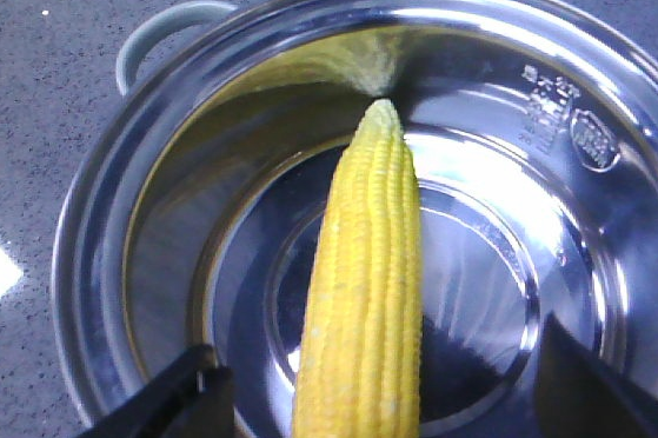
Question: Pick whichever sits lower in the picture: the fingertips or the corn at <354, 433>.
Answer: the corn at <354, 433>

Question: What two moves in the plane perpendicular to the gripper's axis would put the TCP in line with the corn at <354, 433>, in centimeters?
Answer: 0.8 cm to the left / 6.8 cm down

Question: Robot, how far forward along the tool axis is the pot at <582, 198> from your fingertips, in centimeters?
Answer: approx. 15.1 cm

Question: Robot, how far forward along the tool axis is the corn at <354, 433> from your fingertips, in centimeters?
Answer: approx. 6.5 cm

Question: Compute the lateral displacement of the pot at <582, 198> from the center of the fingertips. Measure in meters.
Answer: 0.092 m to the right

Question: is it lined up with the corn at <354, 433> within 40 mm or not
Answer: nope

